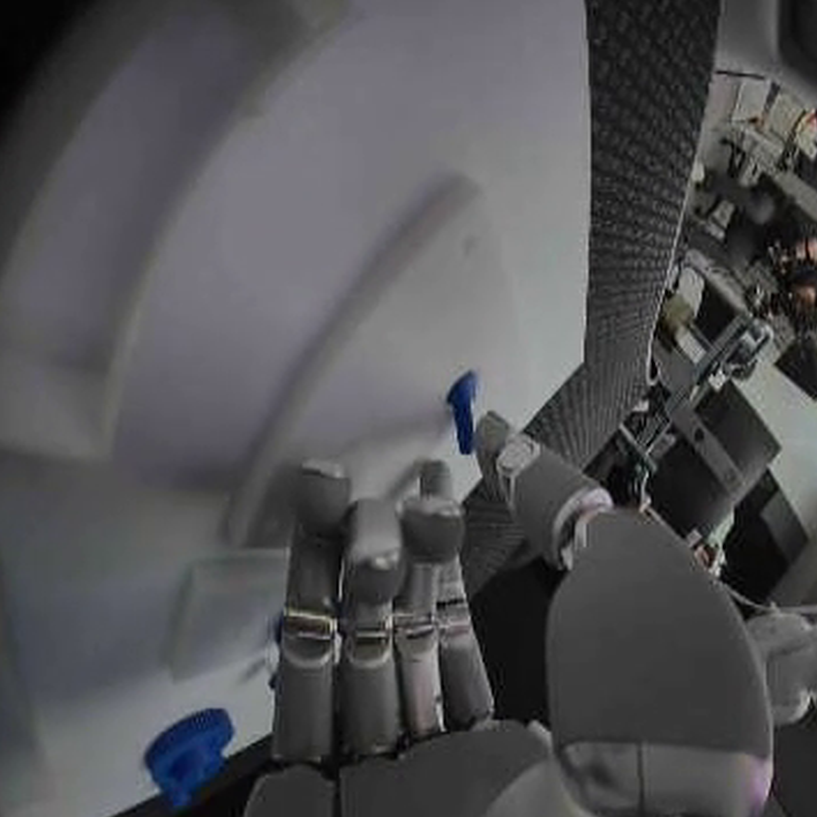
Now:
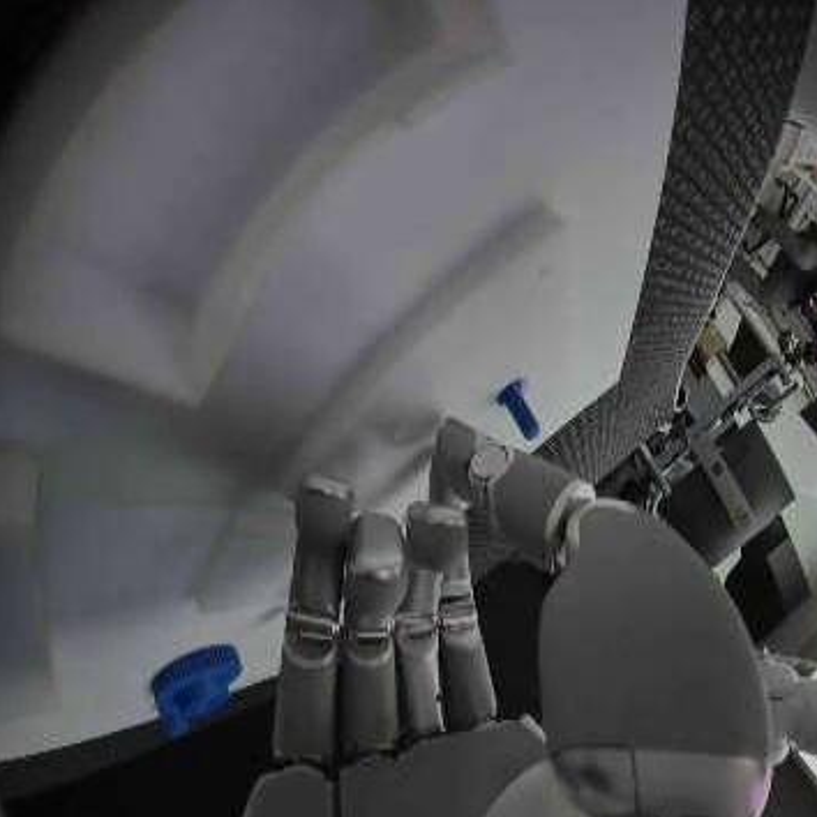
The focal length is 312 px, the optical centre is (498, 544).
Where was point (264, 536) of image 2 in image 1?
[225, 590]
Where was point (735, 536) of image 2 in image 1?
[726, 500]
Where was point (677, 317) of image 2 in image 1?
[635, 285]
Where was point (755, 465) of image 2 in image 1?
[737, 425]
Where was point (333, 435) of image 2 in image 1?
[274, 470]
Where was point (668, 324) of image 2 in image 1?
[626, 294]
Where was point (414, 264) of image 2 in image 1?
[322, 269]
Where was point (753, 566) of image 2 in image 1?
[749, 525]
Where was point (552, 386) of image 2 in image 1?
[510, 378]
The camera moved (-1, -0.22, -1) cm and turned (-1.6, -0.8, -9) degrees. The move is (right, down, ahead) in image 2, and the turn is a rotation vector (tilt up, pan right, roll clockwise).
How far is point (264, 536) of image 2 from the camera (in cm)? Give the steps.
In image 1: (225, 590)
Lens distortion: too large to triangulate
Estimated depth ~ 10.0 cm
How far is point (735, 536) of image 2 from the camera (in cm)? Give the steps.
In image 1: (726, 500)
Lens distortion: too large to triangulate
Estimated depth ~ 108.8 cm
